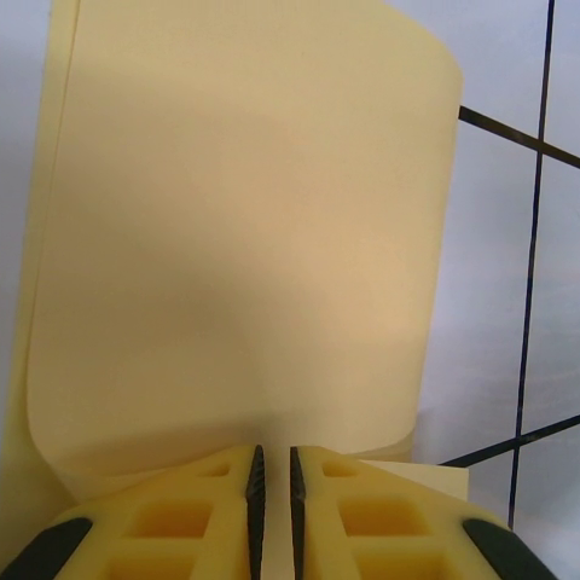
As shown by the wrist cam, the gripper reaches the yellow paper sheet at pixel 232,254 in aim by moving up.
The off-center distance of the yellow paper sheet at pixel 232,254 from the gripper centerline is 0.3 inches to the left.
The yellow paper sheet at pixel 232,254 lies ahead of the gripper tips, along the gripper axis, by 0.6 inches.
